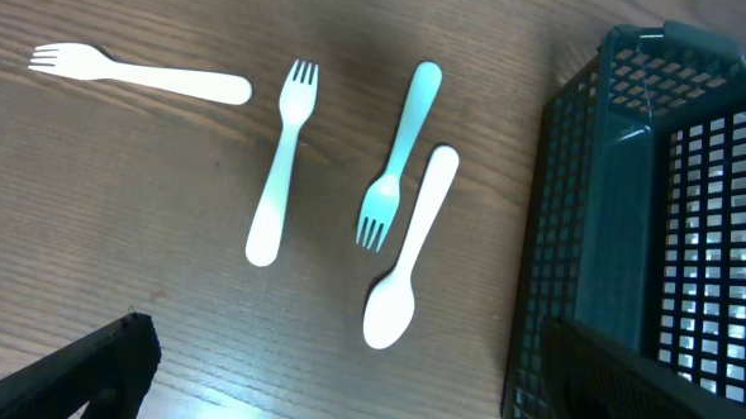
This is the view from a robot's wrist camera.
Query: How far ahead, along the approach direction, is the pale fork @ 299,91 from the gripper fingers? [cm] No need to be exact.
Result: 24 centimeters
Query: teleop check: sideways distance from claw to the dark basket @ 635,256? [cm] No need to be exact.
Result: Right: 23 centimeters
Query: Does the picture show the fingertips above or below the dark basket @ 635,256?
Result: Below
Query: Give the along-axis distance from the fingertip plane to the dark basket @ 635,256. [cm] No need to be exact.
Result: 20 centimeters
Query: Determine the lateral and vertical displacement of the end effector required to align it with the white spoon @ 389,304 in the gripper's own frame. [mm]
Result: Right: 33 millimeters, then down: 129 millimeters
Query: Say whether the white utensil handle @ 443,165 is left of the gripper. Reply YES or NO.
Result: NO
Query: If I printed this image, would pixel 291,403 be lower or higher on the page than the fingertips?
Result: Lower
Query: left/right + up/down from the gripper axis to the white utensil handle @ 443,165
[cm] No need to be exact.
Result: Right: 8 centimeters, then down: 5 centimeters
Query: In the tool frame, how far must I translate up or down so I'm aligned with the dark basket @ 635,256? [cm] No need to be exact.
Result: Down: 12 centimeters
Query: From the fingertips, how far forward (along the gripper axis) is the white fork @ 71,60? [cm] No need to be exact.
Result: 24 centimeters
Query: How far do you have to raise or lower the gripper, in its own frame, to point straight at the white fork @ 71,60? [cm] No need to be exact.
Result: Up: 3 centimeters
